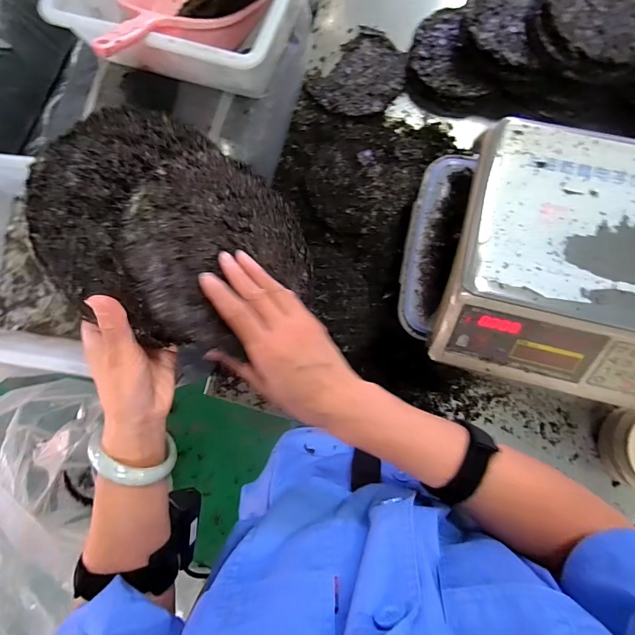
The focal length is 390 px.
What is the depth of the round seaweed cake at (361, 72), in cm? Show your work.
Opposite edges: (390, 41), (323, 109)
Actual span ≈ 19.8 cm
Apparent span = √((390 − 323)² + (109 − 41)²) = 95 px
Depth = focal length × actual span ÷ apparent span = 390 × 19.8 ÷ 95 = 81.3 cm
